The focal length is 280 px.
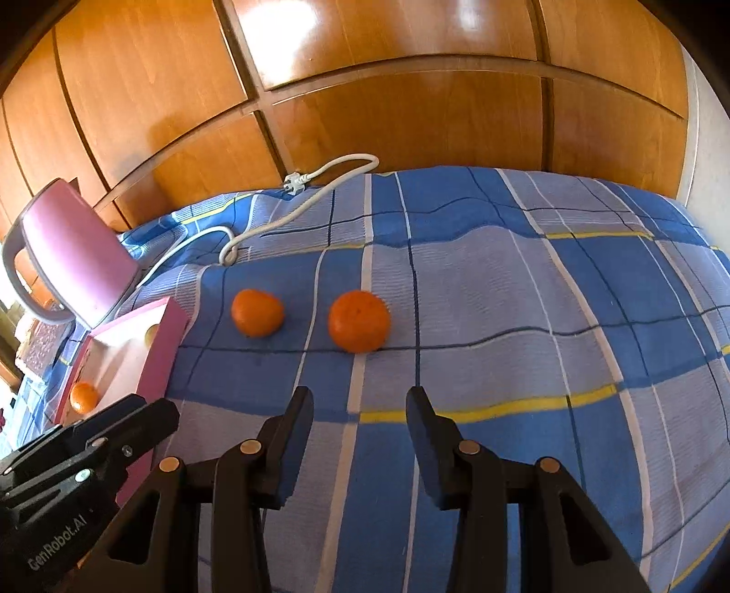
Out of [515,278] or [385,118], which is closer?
[515,278]

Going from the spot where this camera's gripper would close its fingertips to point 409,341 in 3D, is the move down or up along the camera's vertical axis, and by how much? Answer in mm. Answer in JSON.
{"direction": "up", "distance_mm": 22}

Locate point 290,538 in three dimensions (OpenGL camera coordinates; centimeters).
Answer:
(-3.5, -11.4, -11.0)

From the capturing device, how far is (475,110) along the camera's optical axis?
0.263 meters

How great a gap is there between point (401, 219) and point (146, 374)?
0.266 meters

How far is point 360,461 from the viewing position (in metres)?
0.134

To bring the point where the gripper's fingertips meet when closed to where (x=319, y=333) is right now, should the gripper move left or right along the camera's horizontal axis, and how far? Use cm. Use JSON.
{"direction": "left", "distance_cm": 2.9}

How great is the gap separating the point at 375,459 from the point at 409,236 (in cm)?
18.7

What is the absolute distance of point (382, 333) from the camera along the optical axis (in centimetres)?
16.8

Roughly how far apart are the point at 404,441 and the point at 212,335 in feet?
0.600

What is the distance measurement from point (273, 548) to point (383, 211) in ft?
0.971

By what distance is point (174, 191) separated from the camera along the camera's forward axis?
37.5 cm

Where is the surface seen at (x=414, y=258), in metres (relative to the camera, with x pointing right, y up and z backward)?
(0.046, 0.049, -0.224)

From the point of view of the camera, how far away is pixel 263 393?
17.7 centimetres

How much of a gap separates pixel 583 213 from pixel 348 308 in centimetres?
28.3

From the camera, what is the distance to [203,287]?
250mm

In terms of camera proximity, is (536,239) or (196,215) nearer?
(536,239)

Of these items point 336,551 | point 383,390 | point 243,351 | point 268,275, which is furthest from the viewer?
point 268,275

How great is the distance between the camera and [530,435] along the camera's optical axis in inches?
4.65

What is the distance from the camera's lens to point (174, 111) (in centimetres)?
26.7

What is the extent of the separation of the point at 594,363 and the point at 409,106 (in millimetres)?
341

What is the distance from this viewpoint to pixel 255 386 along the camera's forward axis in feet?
0.596

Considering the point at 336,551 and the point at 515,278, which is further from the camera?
the point at 515,278

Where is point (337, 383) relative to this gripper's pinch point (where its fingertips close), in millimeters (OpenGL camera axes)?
(-14, -4, -42)

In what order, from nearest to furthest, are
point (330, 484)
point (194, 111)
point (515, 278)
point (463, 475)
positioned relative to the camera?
1. point (463, 475)
2. point (330, 484)
3. point (515, 278)
4. point (194, 111)

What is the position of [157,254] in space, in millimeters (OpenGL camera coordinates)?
(-353, 113, -392)

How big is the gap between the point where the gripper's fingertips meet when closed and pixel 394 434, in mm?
34
